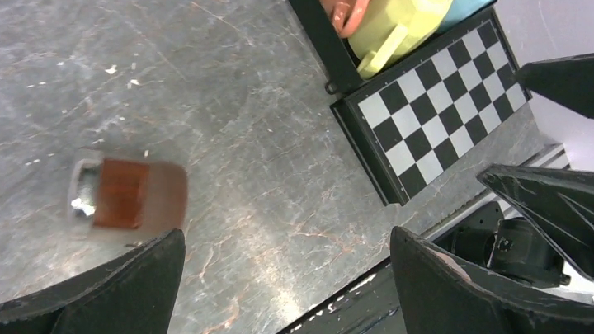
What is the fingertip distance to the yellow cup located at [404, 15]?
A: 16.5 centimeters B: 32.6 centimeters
B: 32.6 centimeters
